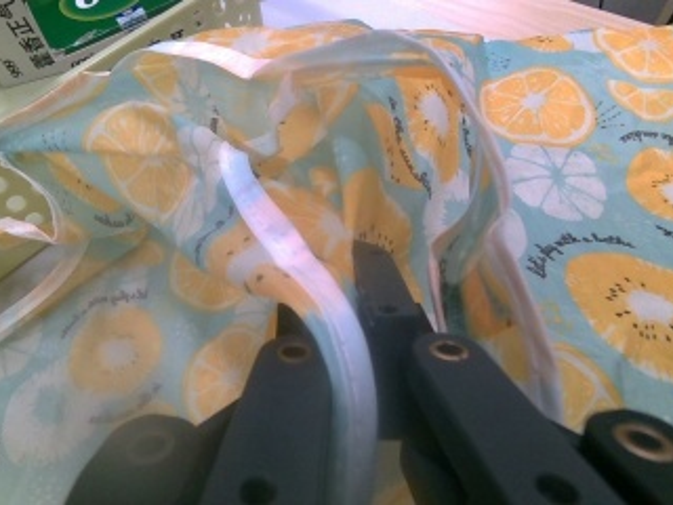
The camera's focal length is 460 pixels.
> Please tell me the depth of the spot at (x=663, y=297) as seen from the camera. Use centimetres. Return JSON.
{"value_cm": 18.7}
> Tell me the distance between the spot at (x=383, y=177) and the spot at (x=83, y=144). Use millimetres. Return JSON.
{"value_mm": 104}
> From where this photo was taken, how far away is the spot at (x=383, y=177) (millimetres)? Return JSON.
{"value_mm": 155}
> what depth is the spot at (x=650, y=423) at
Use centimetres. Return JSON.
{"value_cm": 6.1}
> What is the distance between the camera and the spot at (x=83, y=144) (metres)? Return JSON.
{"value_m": 0.151}
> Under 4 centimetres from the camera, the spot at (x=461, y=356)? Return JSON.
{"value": false}
